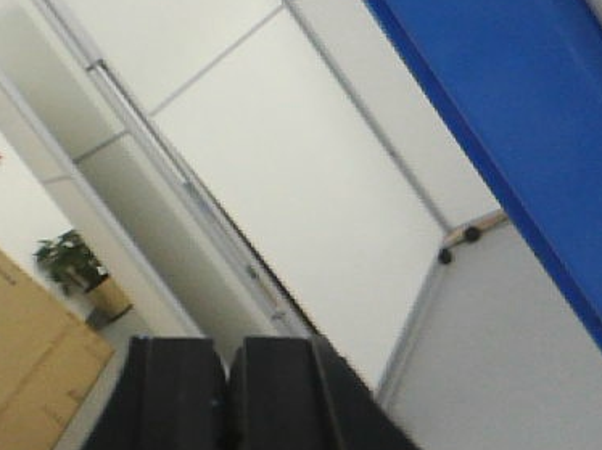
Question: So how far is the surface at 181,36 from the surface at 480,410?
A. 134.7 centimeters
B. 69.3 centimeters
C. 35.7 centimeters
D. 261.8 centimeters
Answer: A

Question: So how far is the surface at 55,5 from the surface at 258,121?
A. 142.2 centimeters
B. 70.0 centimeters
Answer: B

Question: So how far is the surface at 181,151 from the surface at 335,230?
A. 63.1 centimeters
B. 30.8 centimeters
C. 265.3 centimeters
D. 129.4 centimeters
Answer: A

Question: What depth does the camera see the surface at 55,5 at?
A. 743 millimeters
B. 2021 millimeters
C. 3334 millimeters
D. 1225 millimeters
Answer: B

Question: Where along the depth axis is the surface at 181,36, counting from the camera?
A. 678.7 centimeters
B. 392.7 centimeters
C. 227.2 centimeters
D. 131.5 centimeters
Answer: C

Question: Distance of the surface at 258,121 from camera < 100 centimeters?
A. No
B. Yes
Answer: A

